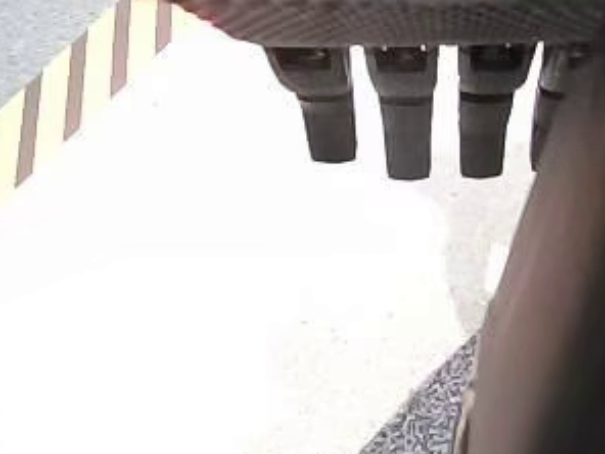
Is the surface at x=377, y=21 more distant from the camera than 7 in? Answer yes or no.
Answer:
no
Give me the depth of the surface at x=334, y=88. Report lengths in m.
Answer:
approx. 0.15 m
